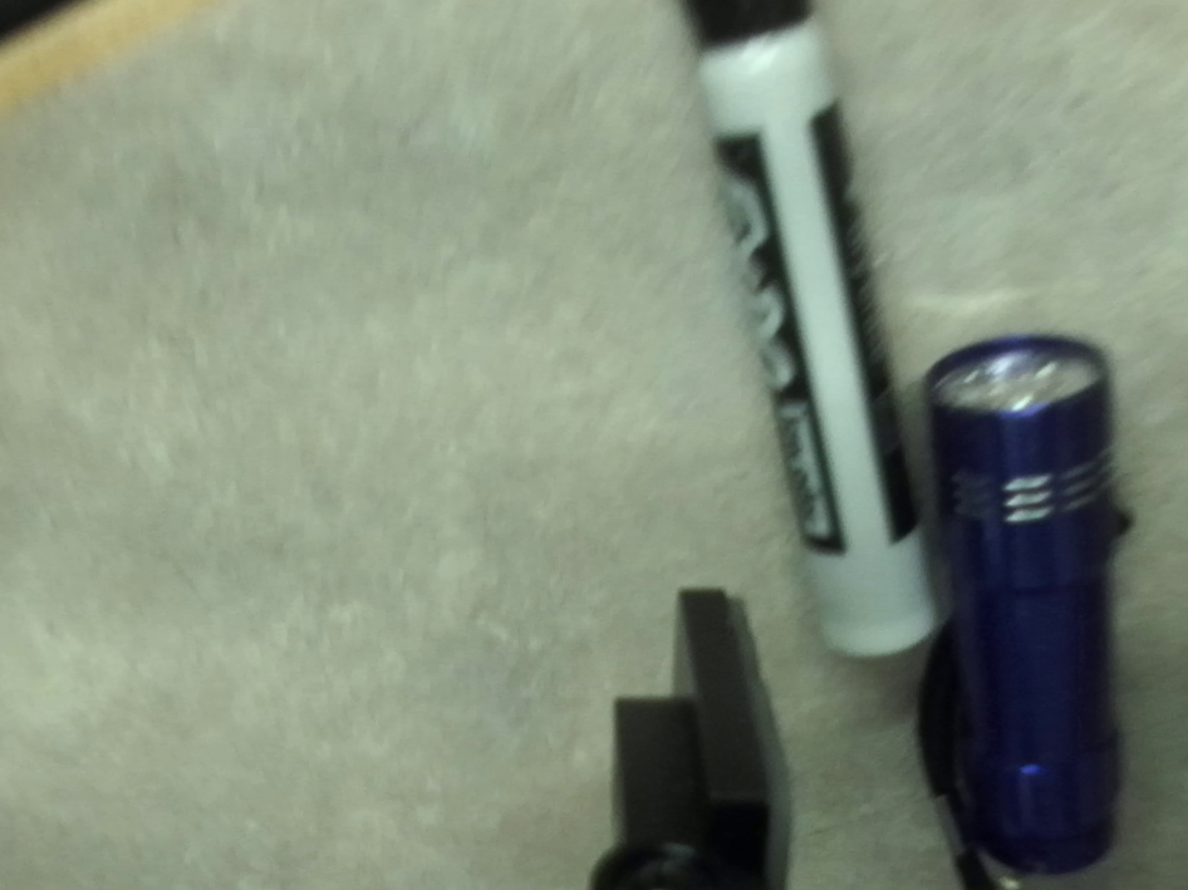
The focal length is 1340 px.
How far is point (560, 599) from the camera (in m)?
0.226
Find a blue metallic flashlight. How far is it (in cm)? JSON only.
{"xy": [1015, 388], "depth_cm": 18.4}
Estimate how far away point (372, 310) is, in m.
0.203
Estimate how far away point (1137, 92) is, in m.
0.183
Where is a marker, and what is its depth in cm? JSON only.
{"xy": [781, 157], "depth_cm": 17.2}
